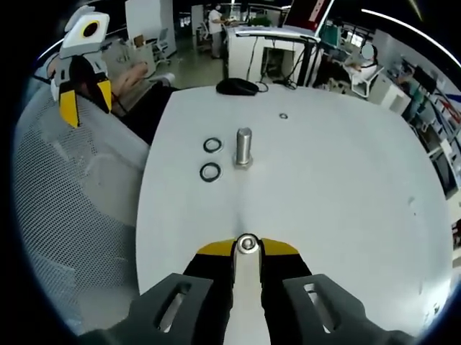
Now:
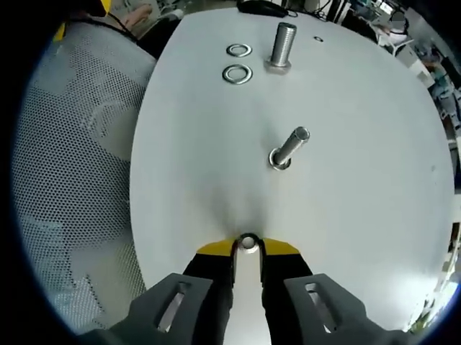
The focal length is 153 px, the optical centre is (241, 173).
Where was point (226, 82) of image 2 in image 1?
[203, 180]
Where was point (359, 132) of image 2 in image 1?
[314, 206]
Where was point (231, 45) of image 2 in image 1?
[207, 140]
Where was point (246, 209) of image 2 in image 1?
hidden
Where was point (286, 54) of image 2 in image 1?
[247, 153]
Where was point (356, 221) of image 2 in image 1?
hidden
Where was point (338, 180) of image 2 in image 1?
hidden
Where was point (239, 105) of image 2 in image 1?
[212, 201]
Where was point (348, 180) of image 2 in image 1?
[301, 249]
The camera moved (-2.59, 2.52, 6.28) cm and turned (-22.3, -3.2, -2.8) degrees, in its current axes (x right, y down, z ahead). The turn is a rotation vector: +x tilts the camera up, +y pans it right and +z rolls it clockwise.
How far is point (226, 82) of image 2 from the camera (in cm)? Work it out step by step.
Same point in image 1: (203, 180)
Lens distortion: too large to triangulate
Depth by eye ≈ 15.1 cm
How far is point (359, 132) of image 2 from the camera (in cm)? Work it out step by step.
Same point in image 1: (314, 206)
Lens distortion: too large to triangulate
Depth by eye ≈ 14.2 cm
